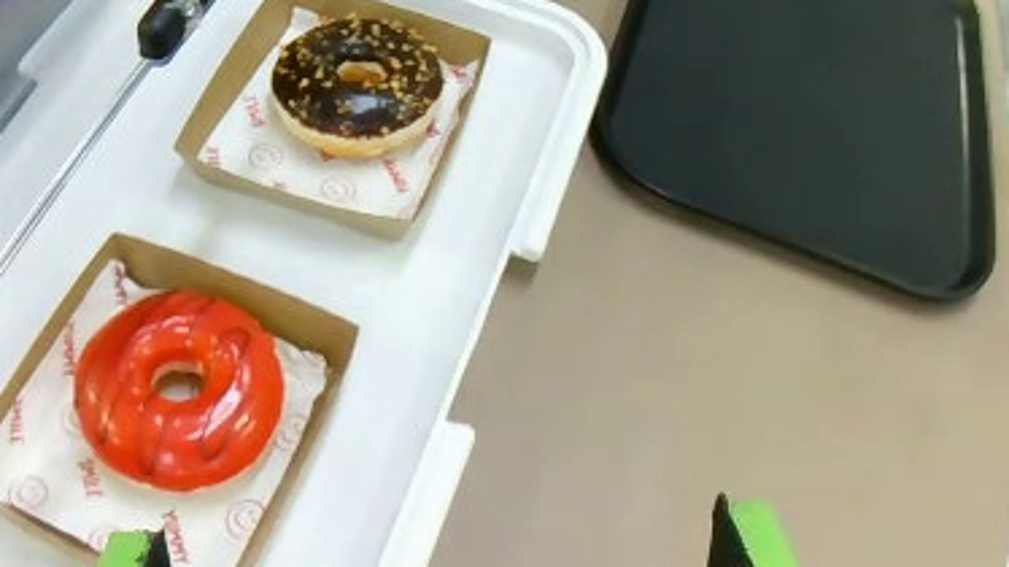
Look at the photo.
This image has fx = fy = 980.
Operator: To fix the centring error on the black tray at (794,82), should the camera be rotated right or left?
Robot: right
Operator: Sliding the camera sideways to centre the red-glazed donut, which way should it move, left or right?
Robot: left
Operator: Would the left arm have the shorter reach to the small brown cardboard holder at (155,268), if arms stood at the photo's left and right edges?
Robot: yes
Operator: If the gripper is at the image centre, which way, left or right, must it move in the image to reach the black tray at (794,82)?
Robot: right
